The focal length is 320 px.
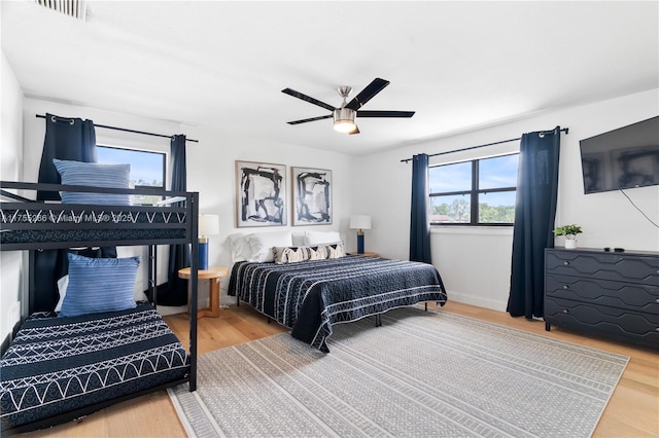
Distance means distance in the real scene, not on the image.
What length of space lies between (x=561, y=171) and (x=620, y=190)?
21.8 inches

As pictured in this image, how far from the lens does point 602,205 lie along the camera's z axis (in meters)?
3.23

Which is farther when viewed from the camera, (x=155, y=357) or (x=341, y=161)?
(x=341, y=161)

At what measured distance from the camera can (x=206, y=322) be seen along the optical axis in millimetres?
3604

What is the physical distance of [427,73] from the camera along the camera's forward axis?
8.46ft

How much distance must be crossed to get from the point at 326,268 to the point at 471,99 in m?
2.34

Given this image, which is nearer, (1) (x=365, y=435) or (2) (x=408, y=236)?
(1) (x=365, y=435)

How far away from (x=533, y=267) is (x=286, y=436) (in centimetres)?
325

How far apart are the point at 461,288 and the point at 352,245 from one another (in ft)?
6.90

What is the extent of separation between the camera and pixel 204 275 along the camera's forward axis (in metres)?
3.57

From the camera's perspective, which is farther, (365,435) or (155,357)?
(155,357)

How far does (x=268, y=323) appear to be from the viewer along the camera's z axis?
3.58 metres

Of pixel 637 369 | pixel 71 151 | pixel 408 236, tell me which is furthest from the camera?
pixel 408 236

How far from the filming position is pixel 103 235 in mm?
1921

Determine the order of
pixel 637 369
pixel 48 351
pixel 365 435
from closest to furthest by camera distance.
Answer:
pixel 365 435
pixel 48 351
pixel 637 369

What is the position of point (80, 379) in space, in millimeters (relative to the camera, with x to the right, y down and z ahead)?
(-1405, 910, 1788)

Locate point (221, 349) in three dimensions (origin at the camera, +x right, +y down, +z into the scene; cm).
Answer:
(-97, 117, 285)

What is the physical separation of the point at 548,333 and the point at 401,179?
9.45 ft

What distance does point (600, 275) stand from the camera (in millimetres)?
2895

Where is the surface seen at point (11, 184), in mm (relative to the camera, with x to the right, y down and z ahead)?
(-1711, -186, 1705)

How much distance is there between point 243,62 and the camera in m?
2.37

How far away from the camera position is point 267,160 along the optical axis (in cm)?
478

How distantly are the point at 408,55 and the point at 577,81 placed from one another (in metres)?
1.64
